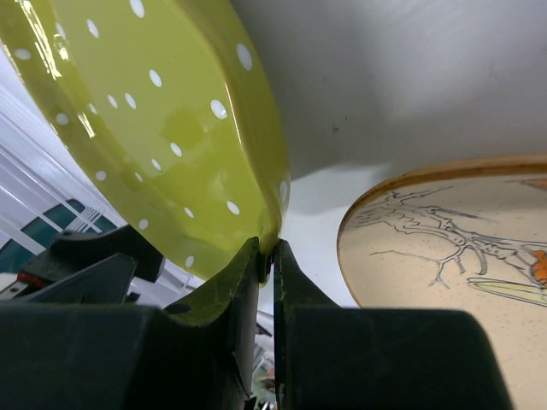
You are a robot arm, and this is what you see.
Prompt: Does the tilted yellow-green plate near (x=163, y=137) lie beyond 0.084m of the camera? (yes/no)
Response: yes

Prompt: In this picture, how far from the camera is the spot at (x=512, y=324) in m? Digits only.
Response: 0.150

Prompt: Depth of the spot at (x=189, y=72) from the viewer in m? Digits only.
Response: 0.127

